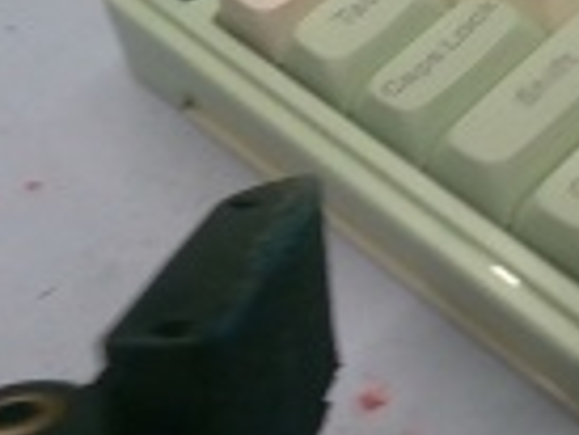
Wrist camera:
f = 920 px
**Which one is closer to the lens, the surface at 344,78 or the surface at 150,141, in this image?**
the surface at 344,78

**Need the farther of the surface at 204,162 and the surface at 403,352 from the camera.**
the surface at 204,162

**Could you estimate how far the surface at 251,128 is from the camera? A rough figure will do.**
~18 centimetres

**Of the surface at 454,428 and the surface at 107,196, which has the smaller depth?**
the surface at 454,428

